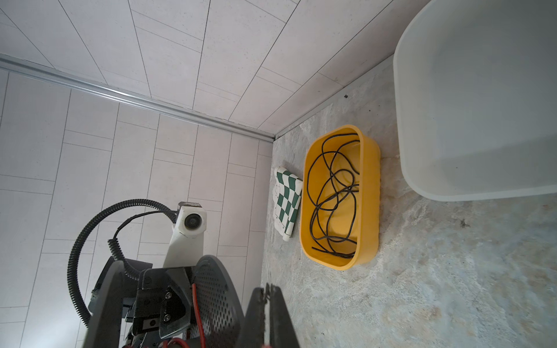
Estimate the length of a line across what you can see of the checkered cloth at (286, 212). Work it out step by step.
Real size ≈ 19.7 cm
Opposite edges: (286, 240), (288, 171)
Size in the image = √((288 − 286)² + (240 − 171)²) = 69 px
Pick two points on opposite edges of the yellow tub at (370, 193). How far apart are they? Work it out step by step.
Real size ≈ 16.4 cm
Opposite edges: (301, 196), (380, 198)
Size in the image = √((380 − 301)² + (198 − 196)²) = 79 px
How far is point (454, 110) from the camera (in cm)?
26.6
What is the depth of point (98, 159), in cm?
62.9
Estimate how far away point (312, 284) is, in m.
0.48
